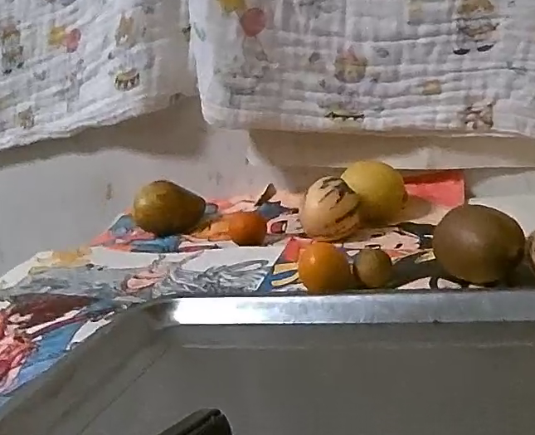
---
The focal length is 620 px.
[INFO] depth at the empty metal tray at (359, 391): 11.1 inches.
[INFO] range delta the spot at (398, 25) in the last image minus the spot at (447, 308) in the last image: 8.3 inches.
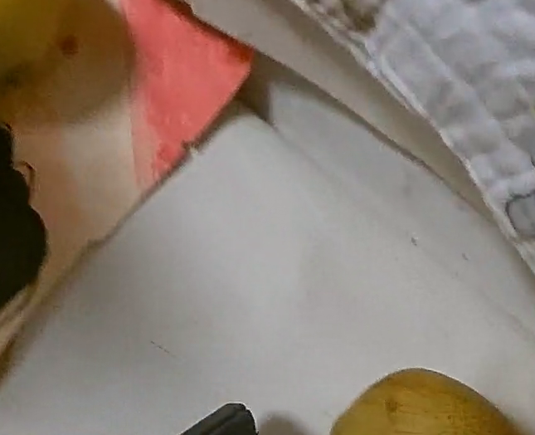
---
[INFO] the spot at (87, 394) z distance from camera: 6.3 inches.
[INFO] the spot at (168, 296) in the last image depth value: 7.1 inches.
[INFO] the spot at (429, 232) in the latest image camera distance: 8.1 inches.
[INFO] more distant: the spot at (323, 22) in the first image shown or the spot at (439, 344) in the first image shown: The spot at (323, 22) in the first image shown.
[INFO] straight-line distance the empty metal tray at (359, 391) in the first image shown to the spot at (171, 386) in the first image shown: 4.0 inches.
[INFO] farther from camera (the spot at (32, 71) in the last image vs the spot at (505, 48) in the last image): The spot at (32, 71) in the last image.
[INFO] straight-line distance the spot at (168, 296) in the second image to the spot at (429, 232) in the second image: 3.5 inches.
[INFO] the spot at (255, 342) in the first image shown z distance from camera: 14.0 inches.
